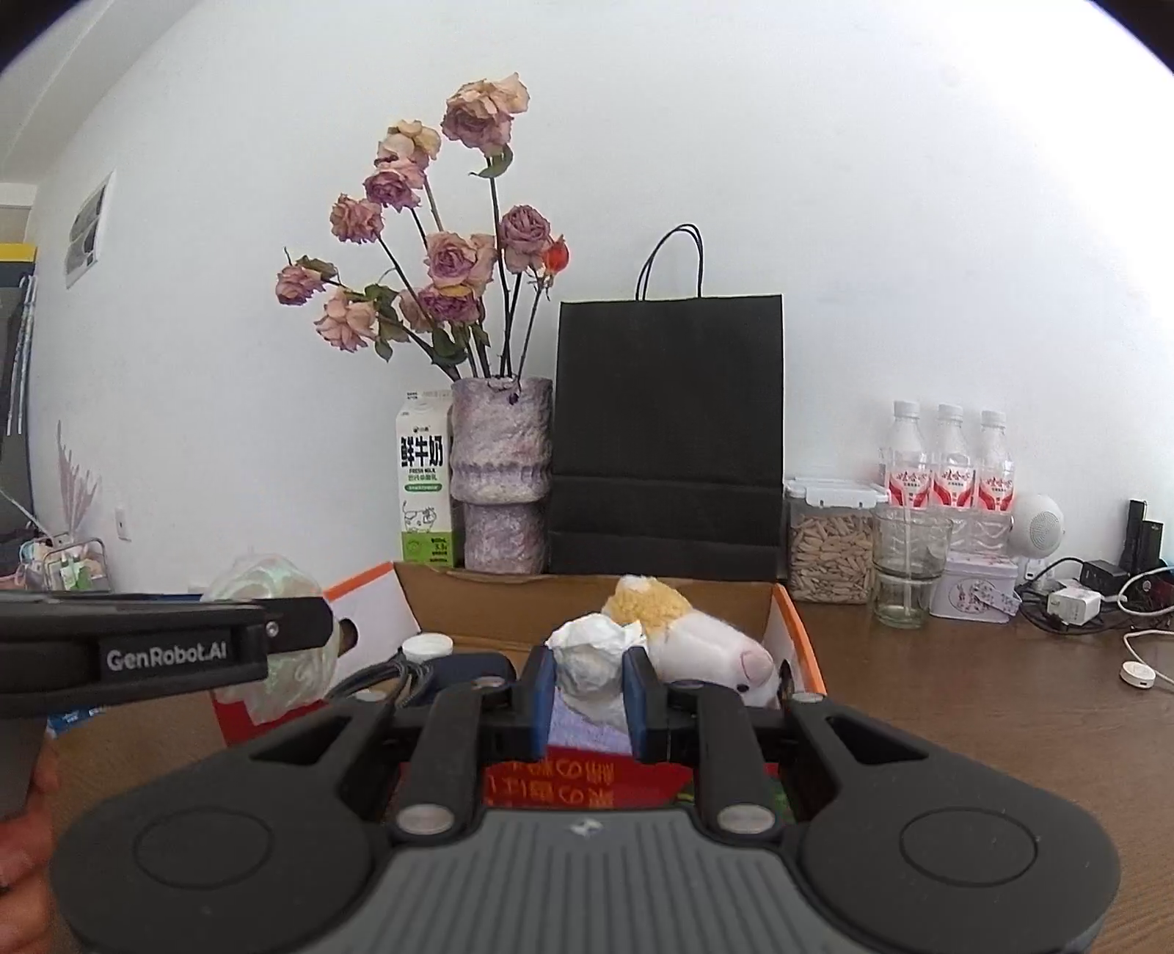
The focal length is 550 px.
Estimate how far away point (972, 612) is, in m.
0.47
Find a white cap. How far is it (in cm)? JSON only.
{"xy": [417, 643], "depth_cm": 42.0}
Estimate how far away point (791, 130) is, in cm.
54.2
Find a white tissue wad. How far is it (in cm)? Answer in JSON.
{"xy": [588, 647], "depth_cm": 14.0}
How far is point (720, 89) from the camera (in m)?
0.55
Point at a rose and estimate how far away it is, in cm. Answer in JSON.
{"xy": [523, 227], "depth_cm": 50.2}
